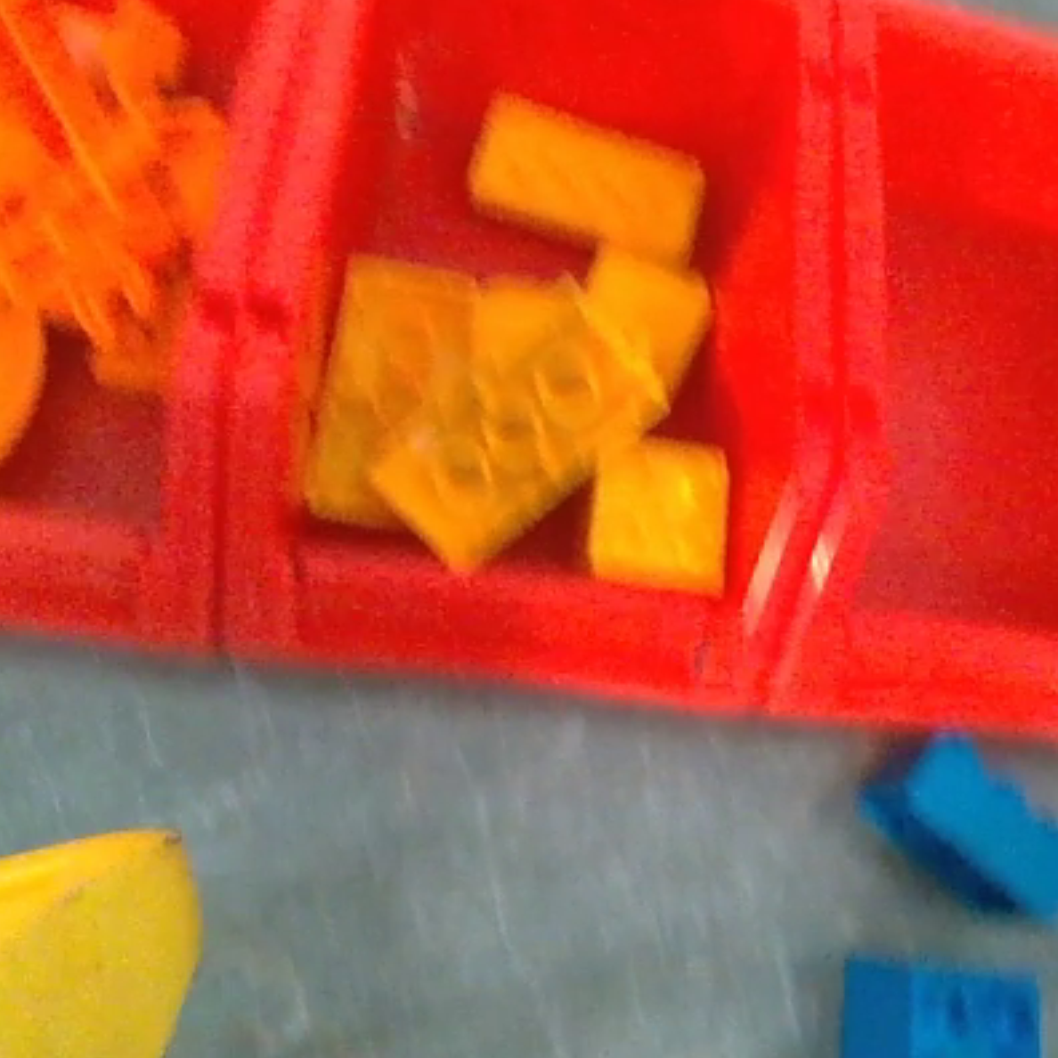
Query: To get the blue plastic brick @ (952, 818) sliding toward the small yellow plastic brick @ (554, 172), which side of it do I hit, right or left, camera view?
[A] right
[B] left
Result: A
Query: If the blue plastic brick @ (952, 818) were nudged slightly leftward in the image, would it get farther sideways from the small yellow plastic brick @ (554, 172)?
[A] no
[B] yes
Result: A
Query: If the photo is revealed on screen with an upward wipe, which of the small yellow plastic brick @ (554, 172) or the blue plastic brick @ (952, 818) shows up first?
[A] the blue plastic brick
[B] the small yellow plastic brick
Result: A
